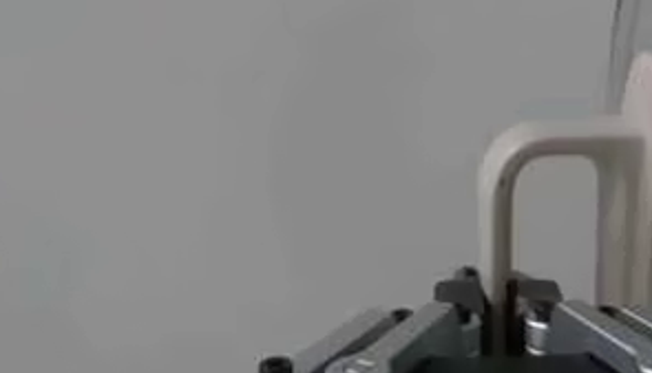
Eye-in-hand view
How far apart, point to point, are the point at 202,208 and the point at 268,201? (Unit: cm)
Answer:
5 cm.
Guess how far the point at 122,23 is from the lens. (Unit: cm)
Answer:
54 cm.
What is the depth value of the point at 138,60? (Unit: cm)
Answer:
55 cm.
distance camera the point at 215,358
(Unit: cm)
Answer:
58 cm.
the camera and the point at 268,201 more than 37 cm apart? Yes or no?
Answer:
Yes.
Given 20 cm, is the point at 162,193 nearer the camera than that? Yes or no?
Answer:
No.
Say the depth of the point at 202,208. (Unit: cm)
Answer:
56 cm.
